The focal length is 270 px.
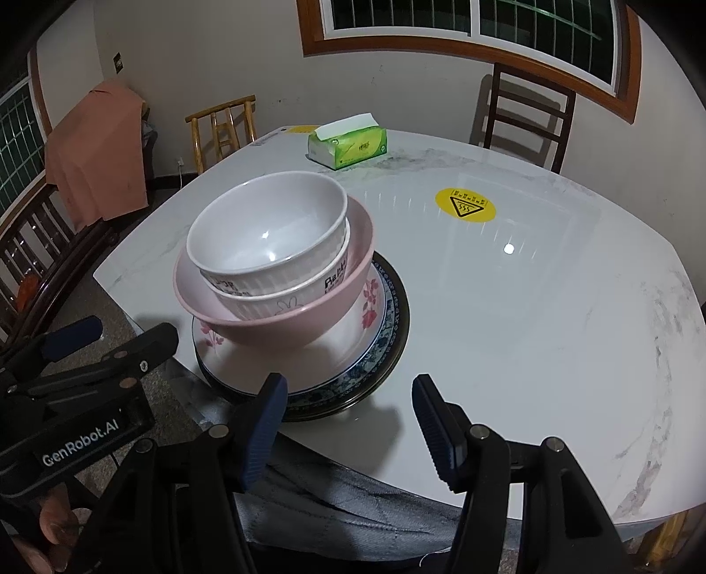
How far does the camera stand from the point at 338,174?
44.4 cm

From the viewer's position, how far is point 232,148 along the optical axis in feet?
4.009

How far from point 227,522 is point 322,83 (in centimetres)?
145.4

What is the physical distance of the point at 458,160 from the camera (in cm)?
47.4

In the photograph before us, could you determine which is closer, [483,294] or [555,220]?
[483,294]

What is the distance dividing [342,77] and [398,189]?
1.016m

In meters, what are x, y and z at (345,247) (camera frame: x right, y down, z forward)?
(-0.002, -0.036, 0.165)

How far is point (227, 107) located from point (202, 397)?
147.6 cm

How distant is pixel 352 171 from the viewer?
450mm

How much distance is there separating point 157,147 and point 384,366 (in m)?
2.623

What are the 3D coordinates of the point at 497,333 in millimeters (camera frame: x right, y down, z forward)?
(143, 27, 233)

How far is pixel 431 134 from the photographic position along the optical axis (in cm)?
100.8

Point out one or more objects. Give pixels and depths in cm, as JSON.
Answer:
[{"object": "ribbed white bowl", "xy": [283, 300], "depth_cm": 15.6}, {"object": "yellow warning sticker", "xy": [466, 205], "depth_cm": 36.4}, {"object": "green tissue pack", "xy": [349, 148], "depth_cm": 42.7}, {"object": "blue-patterned plate", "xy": [388, 336], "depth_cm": 21.4}]

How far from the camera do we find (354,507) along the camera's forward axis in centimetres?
17.4

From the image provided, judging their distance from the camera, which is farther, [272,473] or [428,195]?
[428,195]

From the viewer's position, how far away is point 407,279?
28.1cm

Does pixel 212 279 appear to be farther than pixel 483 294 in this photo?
No

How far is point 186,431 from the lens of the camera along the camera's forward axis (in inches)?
28.87
